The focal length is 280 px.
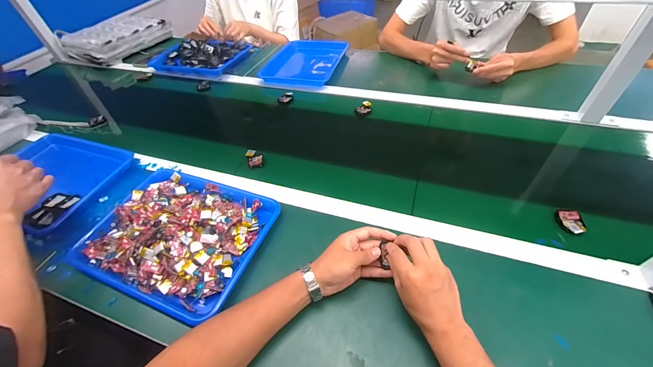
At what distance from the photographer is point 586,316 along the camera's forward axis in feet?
1.294

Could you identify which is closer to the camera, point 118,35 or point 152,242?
point 152,242

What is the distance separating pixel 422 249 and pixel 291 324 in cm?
22.0

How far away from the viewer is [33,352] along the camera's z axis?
40.4cm

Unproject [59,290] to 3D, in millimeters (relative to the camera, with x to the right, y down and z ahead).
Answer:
(-452, 181, 480)

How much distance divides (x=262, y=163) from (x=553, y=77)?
101.0 cm

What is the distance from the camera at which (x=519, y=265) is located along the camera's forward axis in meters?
0.456

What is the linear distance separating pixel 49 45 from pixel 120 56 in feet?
0.864

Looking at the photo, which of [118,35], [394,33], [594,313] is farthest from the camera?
[118,35]

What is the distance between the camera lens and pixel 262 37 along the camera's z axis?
1.123 metres

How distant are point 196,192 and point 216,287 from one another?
0.221 metres

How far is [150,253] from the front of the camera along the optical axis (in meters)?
0.487

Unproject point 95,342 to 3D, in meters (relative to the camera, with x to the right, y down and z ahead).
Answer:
(-0.473, 0.325, 0.581)

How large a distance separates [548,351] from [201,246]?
54.1cm

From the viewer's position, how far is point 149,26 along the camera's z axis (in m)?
1.150

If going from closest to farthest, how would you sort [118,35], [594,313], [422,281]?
[422,281] < [594,313] < [118,35]

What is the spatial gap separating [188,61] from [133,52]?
29.3 centimetres

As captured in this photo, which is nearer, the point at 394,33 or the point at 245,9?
the point at 394,33

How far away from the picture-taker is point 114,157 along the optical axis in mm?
705

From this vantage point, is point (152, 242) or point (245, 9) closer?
point (152, 242)

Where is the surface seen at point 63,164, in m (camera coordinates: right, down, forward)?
(-0.664, -0.048, 0.718)

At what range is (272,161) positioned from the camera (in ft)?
2.206

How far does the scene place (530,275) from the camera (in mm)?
442
